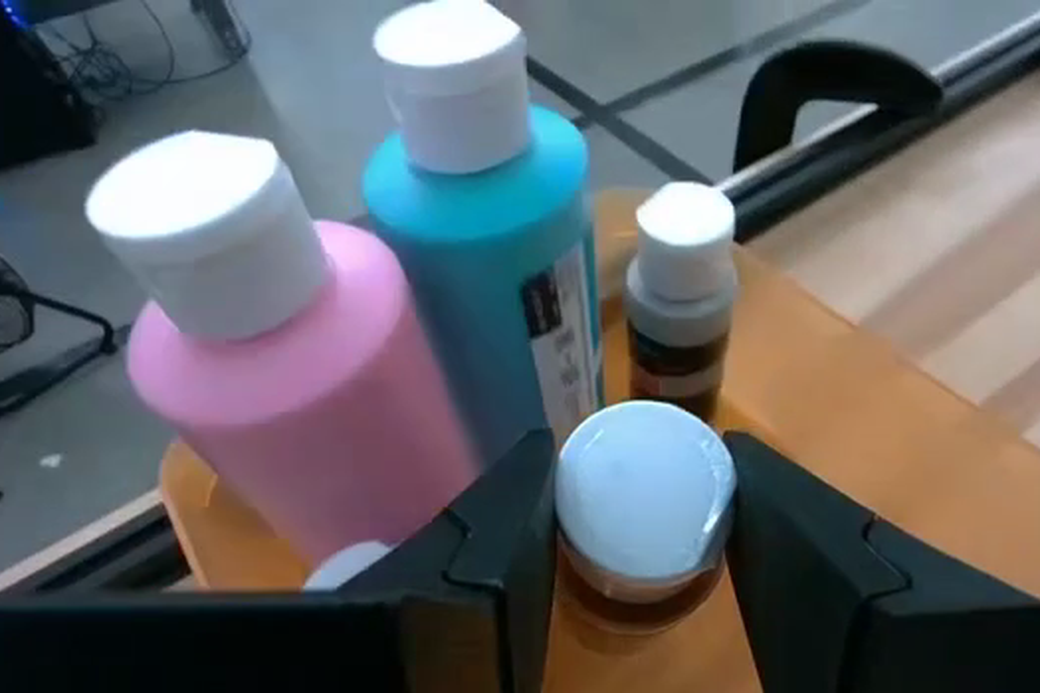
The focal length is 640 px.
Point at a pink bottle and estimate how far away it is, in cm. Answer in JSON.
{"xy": [286, 367], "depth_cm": 10.0}
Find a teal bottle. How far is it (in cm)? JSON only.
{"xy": [476, 177], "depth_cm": 12.4}
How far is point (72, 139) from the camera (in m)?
2.063
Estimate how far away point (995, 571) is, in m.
0.207
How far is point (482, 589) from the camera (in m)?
0.061
